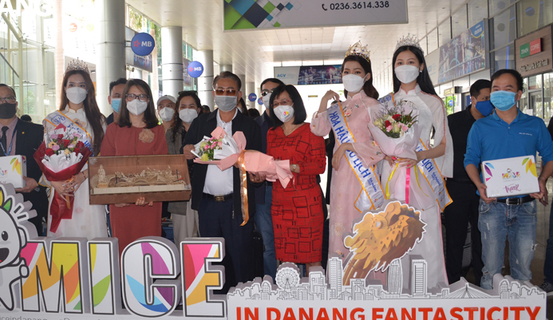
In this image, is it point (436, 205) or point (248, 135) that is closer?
point (436, 205)

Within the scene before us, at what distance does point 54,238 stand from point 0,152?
0.95m

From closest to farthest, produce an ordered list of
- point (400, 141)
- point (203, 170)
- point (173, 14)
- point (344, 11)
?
point (400, 141), point (203, 170), point (344, 11), point (173, 14)

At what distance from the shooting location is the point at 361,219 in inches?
95.3

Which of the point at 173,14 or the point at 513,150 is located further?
the point at 173,14

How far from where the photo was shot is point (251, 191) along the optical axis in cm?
302

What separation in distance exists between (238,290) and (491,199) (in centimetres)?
154

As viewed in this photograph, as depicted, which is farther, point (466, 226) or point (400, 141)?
point (466, 226)

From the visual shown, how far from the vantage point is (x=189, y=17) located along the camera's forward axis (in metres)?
13.0

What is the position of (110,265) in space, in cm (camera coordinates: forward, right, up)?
(250, -92, -58)

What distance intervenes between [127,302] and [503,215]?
2.22 m

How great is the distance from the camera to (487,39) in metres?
11.3

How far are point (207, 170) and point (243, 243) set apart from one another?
53cm

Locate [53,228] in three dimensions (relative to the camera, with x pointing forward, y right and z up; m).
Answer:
(2.90, -1.44, -0.44)

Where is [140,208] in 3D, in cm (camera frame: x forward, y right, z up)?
(300, -90, -32)

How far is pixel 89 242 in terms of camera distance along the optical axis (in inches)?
99.0

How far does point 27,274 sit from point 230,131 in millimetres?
1466

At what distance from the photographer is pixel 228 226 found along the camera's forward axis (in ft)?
9.51

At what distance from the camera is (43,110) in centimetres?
894

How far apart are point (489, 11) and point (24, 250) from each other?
1154cm

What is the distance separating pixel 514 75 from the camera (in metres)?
2.74

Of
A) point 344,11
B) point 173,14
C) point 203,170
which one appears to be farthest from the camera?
point 173,14

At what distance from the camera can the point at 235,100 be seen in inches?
117
